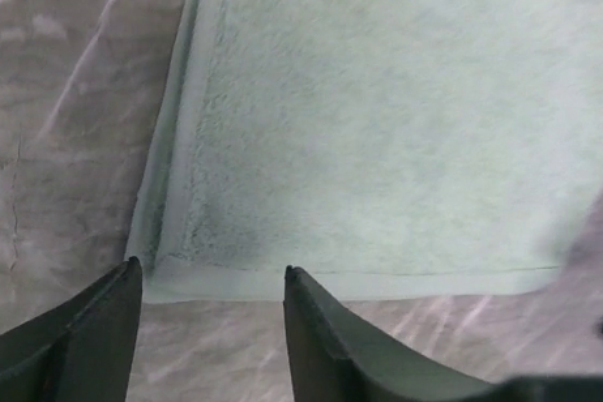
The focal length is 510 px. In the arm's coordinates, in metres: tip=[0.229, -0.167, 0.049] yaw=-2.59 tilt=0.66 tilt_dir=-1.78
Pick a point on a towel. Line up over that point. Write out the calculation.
Towel: at (409, 86)
Where the gripper would land: (164, 224)
Offset right in the image ≈ 0.102 m
Offset up in the image ≈ 0.042 m
Image right, in the arm's axes = (cos(yaw), sin(yaw)) = (cos(-2.59), sin(-2.59)) = (-0.852, -0.524)
Image up, in the arm's axes = (-sin(yaw), cos(yaw)) = (0.524, -0.852)
Move = offset right · image right + offset up · image up = 0.102 · (-0.852, -0.524) + 0.042 · (0.524, -0.852) = (-0.065, -0.089) m
New position = tip + move = (0.229, -0.167) + (-0.065, -0.089) = (0.164, -0.256) m
Length of the move = √((-0.065)² + (-0.089)²) = 0.110 m
Lined up to begin with (within 0.02 m)? 0.110 ≥ 0.02, so no
